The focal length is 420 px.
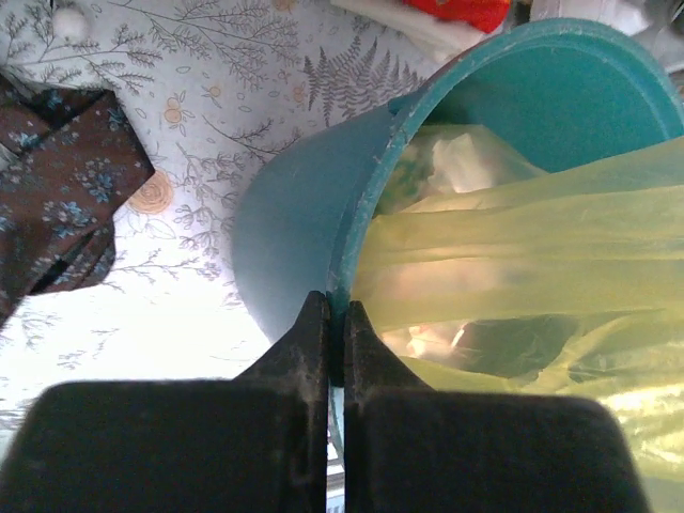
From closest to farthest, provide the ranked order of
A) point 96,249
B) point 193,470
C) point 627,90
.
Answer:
point 193,470 < point 627,90 < point 96,249

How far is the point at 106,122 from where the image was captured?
300 millimetres

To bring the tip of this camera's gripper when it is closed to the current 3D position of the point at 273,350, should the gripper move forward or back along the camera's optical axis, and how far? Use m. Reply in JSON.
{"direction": "back", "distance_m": 0.054}

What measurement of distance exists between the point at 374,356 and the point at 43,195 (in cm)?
29.6

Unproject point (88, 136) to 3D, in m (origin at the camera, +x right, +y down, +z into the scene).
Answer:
(-0.181, -0.090, 0.293)

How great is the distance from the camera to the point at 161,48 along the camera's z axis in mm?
333

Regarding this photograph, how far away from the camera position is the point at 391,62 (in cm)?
44.4

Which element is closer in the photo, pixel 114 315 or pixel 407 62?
pixel 114 315

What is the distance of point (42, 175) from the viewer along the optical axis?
281 millimetres

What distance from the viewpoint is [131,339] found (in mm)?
354

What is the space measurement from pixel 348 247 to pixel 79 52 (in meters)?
0.304

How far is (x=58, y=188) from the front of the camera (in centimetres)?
28.8

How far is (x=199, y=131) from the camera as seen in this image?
0.358m

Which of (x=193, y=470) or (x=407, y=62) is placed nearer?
(x=193, y=470)

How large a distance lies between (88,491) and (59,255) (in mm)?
324

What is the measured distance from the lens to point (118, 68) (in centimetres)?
32.0

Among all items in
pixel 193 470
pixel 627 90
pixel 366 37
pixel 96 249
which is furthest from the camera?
pixel 366 37

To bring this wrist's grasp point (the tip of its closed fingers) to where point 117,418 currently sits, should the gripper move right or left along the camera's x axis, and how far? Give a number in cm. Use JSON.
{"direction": "left", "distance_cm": 1.6}

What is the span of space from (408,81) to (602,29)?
0.975 ft

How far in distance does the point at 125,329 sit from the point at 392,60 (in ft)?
1.231

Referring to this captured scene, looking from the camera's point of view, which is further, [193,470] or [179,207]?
[179,207]

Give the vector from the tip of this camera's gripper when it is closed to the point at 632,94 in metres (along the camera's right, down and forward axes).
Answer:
(0.159, -0.107, 0.073)

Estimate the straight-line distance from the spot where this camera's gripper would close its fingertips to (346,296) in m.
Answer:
0.018

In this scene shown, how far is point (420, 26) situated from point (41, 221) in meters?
0.373

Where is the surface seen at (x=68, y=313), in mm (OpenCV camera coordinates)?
(-217, 40, 327)

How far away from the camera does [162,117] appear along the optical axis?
34.2cm

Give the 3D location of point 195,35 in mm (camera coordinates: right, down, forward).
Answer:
(-122, -190, 344)
